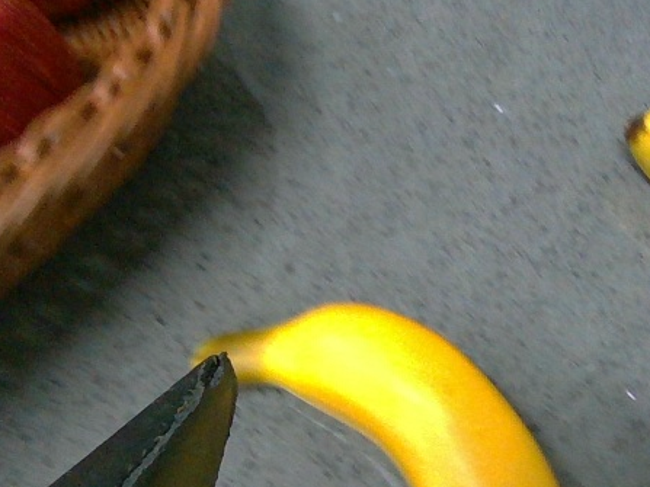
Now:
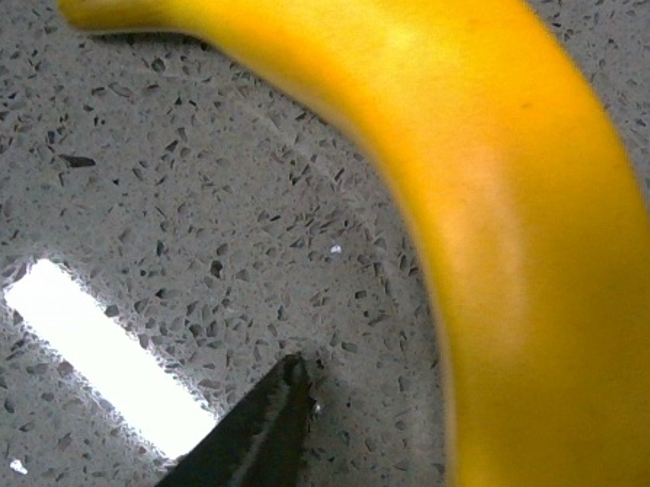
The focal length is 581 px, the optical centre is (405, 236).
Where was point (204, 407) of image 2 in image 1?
out of view
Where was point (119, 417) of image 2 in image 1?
out of view
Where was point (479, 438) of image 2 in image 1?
out of view
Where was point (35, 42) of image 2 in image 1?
hidden
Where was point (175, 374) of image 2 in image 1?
out of view
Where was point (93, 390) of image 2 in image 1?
out of view
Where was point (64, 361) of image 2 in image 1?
out of view
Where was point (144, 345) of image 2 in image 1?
out of view
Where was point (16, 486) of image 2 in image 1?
out of view
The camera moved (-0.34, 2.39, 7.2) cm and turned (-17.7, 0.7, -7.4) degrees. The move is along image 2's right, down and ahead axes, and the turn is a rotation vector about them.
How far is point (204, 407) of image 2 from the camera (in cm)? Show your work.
Same point in image 1: out of view, so can't triangulate
Depth ≈ 10.6 cm
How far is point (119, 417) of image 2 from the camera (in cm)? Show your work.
Same point in image 1: out of view, so can't triangulate
Depth ≈ 10.4 cm
